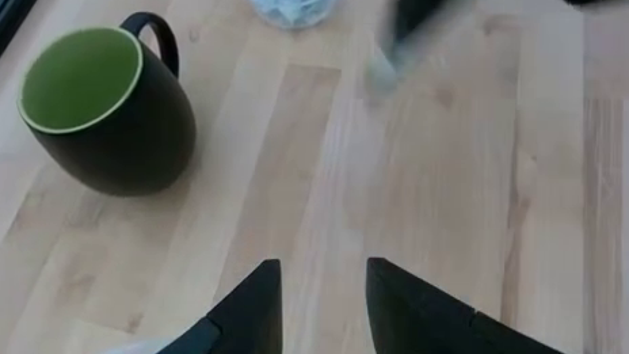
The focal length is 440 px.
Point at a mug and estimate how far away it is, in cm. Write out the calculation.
Location: (111, 83)
Edge pixels: (84, 30), (132, 194)
Size in the image = √((132 - 84)² + (194 - 30)²) = 171 px
Real size ≈ 11.3 cm
Depth = focal length · real size / size in the image = 440 · 11.3 / 171 = 29.1 cm
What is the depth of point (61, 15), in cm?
45.8
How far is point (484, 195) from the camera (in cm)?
31.0
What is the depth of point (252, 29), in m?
0.409
